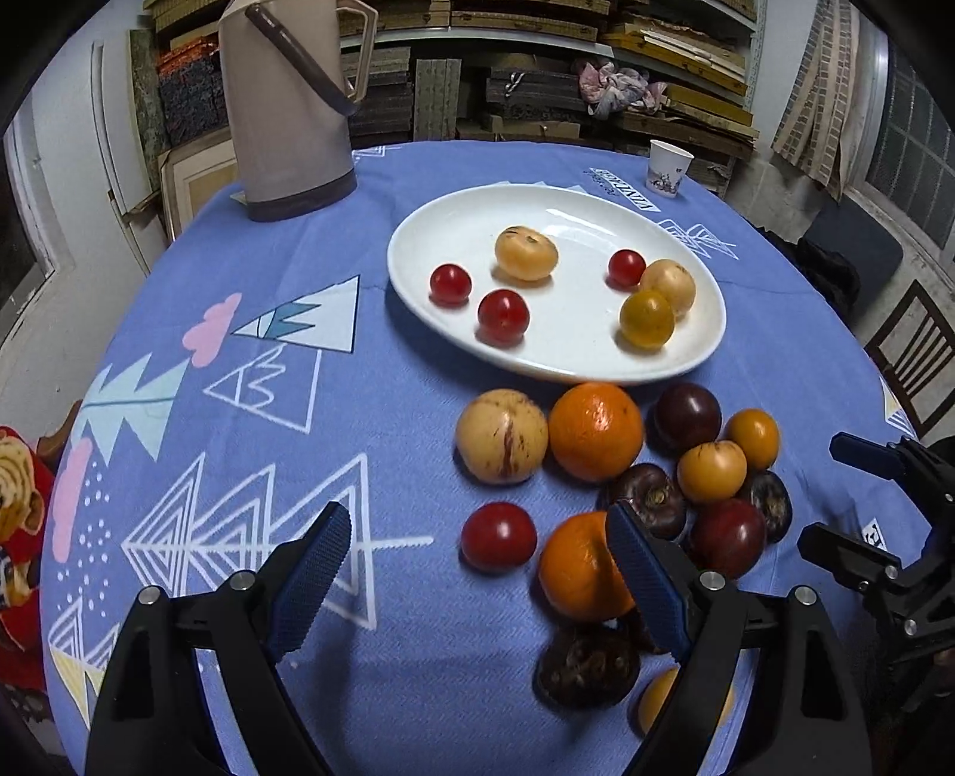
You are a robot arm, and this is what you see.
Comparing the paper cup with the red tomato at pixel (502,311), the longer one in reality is the paper cup.
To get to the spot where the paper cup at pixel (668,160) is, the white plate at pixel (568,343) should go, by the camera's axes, 9.0 inches right, 13.1 inches up and 7.1 inches forward.
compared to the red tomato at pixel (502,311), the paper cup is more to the right in this shot.
